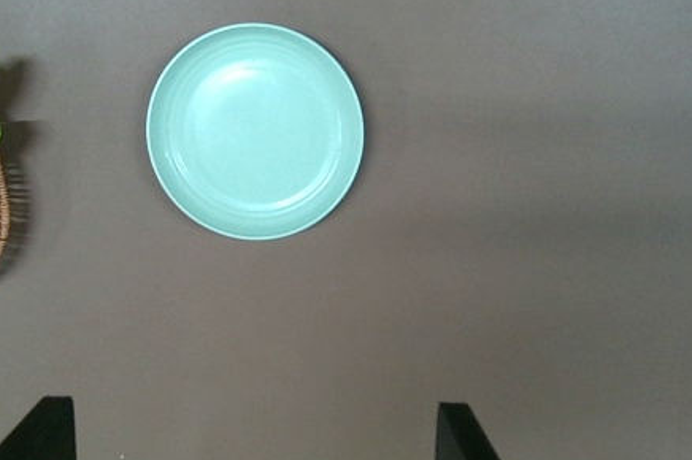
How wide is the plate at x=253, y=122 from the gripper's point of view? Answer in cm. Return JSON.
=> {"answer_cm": 19.7}
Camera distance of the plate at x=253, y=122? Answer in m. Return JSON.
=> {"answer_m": 0.579}
